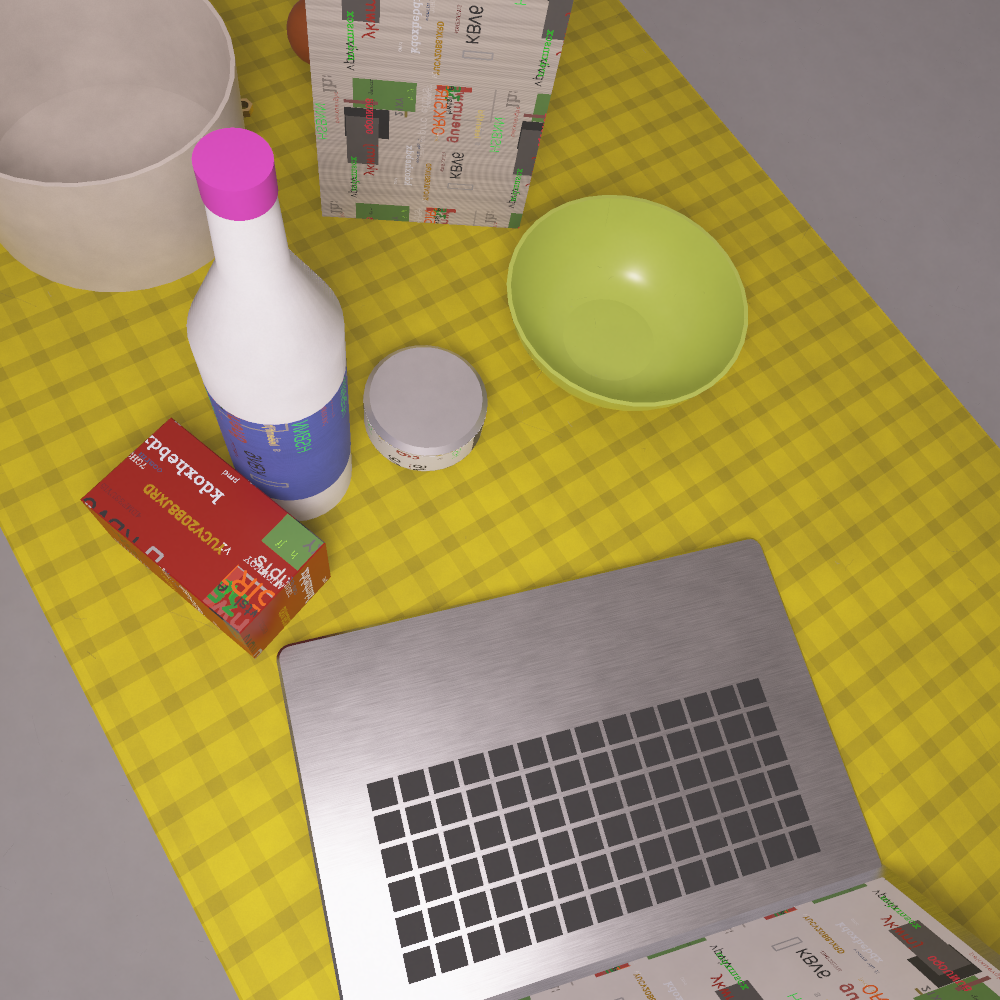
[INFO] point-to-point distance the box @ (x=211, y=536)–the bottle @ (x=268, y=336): 0.16 metres
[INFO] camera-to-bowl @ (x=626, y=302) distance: 0.69 metres
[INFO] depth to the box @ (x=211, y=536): 0.51 metres
